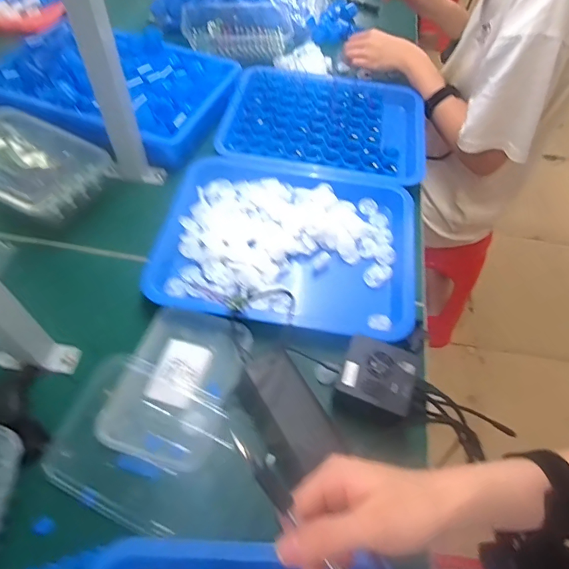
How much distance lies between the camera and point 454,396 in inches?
48.89

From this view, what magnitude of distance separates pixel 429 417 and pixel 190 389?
264 millimetres

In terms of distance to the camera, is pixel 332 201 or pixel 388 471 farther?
pixel 332 201

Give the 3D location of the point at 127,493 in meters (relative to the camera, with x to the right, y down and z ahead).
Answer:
(-0.151, 0.201, 0.421)

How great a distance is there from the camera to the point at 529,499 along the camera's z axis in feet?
0.880

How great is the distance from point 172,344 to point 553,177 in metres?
1.930

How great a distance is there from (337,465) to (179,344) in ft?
0.907

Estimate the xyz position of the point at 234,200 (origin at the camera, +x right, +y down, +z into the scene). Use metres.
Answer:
(-0.073, -0.121, 0.618)

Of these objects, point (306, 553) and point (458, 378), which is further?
point (458, 378)

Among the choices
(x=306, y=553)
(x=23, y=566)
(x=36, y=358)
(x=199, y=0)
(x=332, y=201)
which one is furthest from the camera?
(x=199, y=0)

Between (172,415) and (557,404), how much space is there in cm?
126.4

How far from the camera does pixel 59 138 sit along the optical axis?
0.613 metres

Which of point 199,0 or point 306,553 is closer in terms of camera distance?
point 306,553

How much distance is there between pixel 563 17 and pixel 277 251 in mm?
472

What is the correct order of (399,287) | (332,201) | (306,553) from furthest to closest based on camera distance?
(332,201) → (399,287) → (306,553)

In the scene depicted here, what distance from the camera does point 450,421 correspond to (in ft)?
1.572

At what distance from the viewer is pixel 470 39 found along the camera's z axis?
70.1cm

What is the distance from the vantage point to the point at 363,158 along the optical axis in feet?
2.192

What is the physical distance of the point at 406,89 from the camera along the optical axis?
2.502 ft

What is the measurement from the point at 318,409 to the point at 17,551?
292 mm

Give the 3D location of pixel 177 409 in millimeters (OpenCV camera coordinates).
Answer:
(-113, 132, 461)

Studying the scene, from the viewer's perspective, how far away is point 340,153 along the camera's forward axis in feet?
2.202

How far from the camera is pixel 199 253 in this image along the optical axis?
57.0 cm
